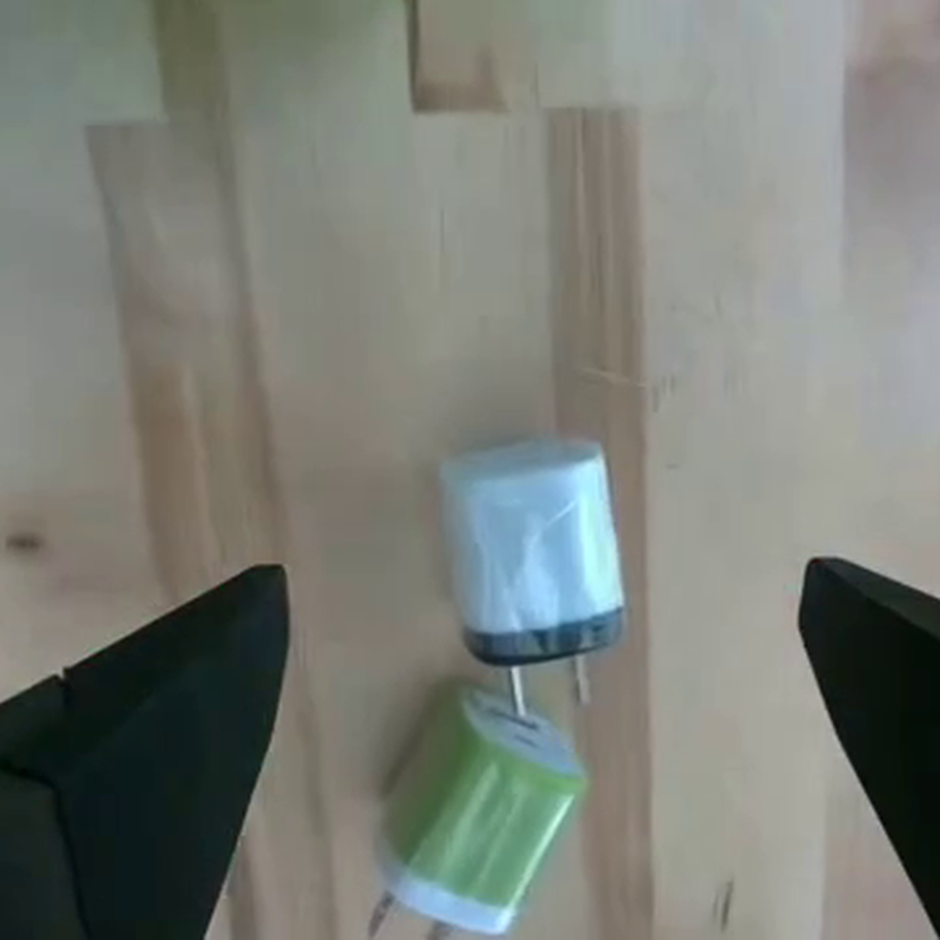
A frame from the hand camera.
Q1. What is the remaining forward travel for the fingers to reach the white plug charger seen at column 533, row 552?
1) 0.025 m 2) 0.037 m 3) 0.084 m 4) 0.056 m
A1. 2)

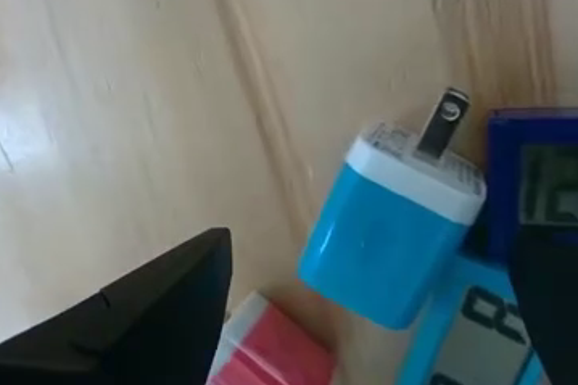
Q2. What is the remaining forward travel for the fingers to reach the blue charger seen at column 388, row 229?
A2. 0.008 m.

